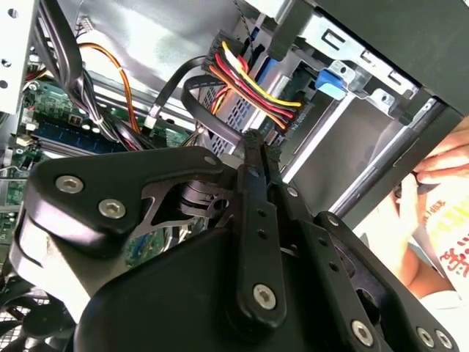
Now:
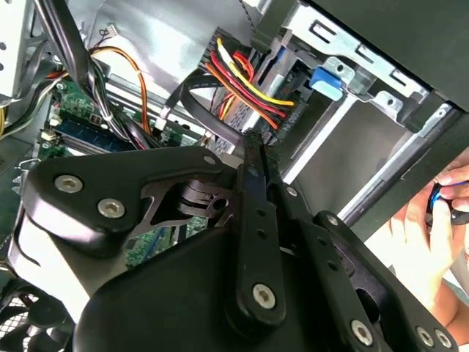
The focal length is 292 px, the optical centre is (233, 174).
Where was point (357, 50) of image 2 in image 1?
[362, 55]
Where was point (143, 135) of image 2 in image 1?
[134, 135]
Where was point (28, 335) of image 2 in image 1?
[26, 348]
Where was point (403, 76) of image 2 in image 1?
[399, 76]
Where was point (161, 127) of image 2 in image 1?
[151, 126]
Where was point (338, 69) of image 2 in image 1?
[342, 71]
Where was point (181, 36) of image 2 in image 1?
[161, 29]
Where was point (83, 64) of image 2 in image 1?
[77, 70]
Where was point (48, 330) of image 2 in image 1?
[46, 339]
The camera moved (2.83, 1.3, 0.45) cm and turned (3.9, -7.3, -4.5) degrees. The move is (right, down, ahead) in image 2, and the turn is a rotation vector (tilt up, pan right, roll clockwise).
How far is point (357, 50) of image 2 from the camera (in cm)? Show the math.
Same point in image 1: (362, 55)
Lens distortion: small
With the camera's turn undone = (362, 55) rotated by (-3.9, 7.3, 4.5) degrees = (414, 83)
Disparity in x = 414 - 357 = 57 px
Pixels from centre = 414 - 233 = 181 px
Depth = (focal length * move right - pixels from centre * move ahead) / disparity = (292 * 2.83 - 181 * 0.45) / 57 = (826.36 - 81.45) / 57 = 744.91 / 57 = 13.1 cm
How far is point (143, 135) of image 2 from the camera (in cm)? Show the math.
Same point in image 1: (134, 135)
Lens distortion: small
With the camera's turn undone = (134, 135) rotated by (-3.9, 7.3, 4.5) degrees = (177, 150)
Disparity in x = 177 - 143 = 34 px
Pixels from centre = 177 - 233 = -56 px
Depth = (focal length * move right - pixels from centre * move ahead) / disparity = (292 * 2.83 - (-56) * 0.45) / 34 = (826.36 - (-25.2)) / 34 = 851.56 / 34 = 25.0 cm
